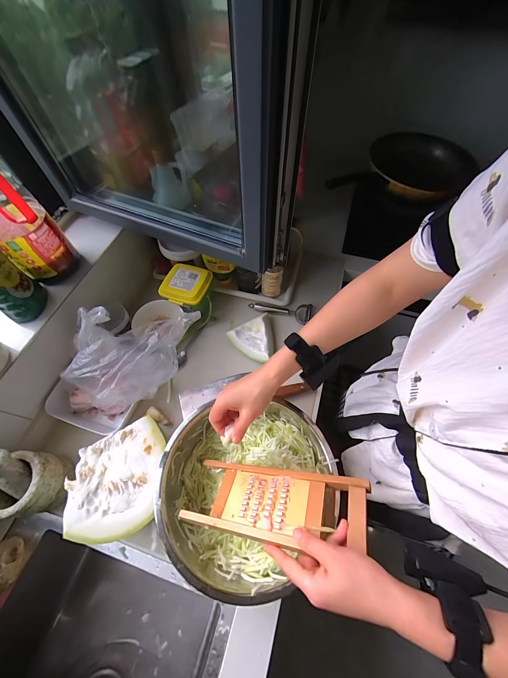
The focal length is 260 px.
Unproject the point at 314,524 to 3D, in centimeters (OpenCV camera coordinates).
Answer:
(7.7, 23.7, 33.3)

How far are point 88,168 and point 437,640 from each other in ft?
3.01

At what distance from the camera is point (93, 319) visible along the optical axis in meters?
0.51

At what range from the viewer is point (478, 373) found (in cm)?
20.9

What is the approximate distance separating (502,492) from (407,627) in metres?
0.16

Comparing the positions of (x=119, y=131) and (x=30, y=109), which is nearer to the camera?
(x=30, y=109)

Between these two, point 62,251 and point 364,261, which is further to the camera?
point 364,261

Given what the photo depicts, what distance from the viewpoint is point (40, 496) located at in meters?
0.44

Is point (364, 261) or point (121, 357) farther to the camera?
point (364, 261)

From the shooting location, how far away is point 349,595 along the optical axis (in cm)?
25.9

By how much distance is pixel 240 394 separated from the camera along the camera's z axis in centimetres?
38.0

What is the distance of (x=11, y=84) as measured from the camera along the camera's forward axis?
0.44 meters

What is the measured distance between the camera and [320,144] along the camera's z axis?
36.67 inches

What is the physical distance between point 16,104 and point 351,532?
0.85 meters

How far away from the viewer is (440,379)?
24.5 centimetres

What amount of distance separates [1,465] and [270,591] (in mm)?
454

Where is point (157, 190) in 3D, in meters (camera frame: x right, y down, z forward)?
(-0.216, -0.331, 0.584)

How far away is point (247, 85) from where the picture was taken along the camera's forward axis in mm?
281

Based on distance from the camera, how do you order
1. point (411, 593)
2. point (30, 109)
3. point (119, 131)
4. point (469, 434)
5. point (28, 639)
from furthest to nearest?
point (28, 639) > point (119, 131) > point (30, 109) > point (411, 593) > point (469, 434)

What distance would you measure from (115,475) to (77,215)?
2.084 feet

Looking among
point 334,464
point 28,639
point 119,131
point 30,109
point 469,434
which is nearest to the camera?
point 469,434

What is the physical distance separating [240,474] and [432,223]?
425 millimetres

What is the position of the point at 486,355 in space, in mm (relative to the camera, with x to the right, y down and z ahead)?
(181, 13, 203)
